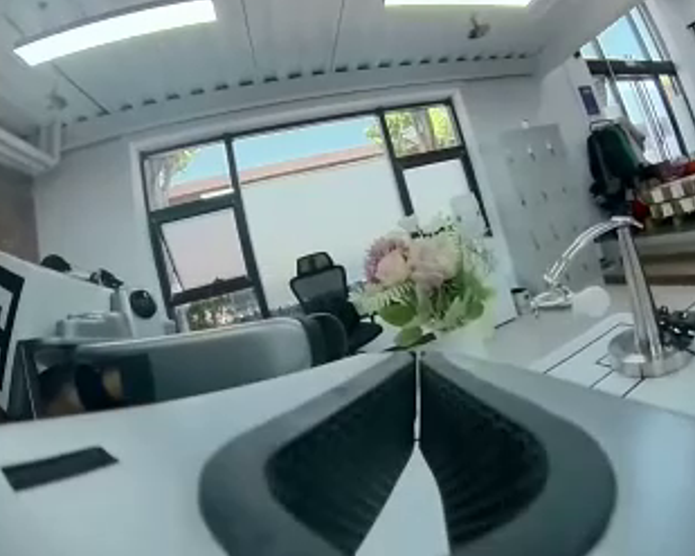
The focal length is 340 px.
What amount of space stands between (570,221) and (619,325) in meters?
2.998

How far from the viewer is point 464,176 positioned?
3455mm

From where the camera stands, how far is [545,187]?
9.603 feet

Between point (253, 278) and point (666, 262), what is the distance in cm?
401.7

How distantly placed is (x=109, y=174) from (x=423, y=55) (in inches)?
132.94

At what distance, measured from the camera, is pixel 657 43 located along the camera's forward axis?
3.259 metres

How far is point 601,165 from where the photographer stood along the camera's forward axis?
10.138ft

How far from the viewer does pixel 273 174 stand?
330.8 cm

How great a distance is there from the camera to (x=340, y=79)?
3046 mm

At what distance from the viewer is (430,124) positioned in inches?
132.83

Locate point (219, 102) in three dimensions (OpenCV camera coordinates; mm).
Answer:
(-1296, -1596, 2956)

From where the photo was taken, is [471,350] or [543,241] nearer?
[471,350]

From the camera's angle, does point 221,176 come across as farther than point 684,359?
Yes

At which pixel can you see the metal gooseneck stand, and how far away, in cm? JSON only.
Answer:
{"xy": [642, 302], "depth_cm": 42.9}

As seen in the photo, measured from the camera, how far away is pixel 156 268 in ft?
10.551

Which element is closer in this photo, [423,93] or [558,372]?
[558,372]

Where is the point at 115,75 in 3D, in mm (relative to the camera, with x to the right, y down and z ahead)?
(-1978, -1482, 2279)

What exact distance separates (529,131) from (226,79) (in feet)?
10.026
